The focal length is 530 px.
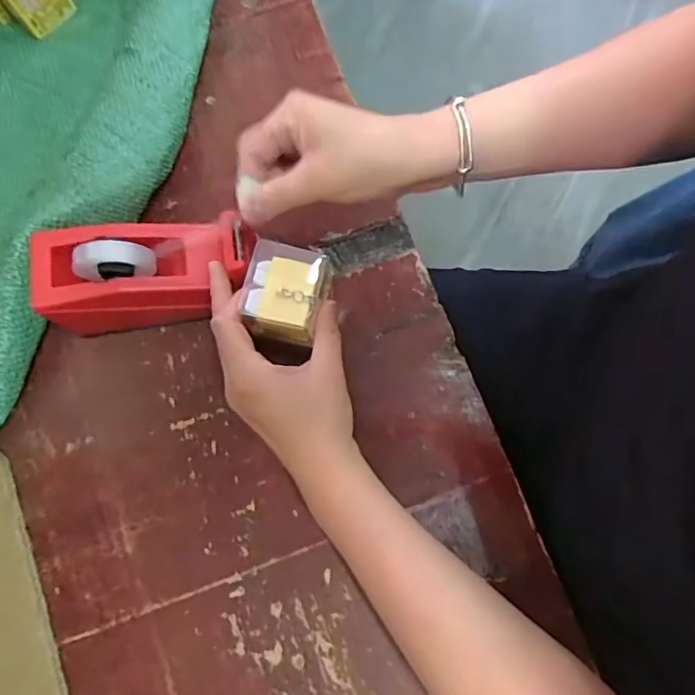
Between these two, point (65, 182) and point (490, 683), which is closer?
point (490, 683)

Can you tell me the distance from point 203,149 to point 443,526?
1.166ft

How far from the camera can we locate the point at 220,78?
462mm

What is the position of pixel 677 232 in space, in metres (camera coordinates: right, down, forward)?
(0.328, -0.115, 0.529)

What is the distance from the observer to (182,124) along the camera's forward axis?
423 millimetres

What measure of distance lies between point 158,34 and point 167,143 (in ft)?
0.307

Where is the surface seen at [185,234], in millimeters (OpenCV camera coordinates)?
(-114, -79, 372)

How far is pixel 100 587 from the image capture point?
368mm

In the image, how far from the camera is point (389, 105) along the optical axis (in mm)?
1384

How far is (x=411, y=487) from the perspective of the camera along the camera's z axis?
385 mm

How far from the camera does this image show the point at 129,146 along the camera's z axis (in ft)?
1.299

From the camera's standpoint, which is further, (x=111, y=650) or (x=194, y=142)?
(x=194, y=142)

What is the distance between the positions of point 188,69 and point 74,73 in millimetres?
122

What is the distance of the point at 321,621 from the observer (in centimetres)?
36.5

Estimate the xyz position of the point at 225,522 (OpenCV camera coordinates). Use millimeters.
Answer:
(-87, 125, 380)

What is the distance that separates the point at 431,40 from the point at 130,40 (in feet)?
3.614

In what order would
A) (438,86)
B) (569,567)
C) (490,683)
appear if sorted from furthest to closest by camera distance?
(438,86), (569,567), (490,683)

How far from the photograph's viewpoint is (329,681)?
35.6 cm

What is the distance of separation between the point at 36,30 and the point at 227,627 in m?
0.518

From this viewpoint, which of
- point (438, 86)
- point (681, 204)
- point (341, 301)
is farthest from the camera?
point (438, 86)

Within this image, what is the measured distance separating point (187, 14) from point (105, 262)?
0.243 metres

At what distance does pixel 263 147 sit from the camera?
0.325 m

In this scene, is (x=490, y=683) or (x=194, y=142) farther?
(x=194, y=142)
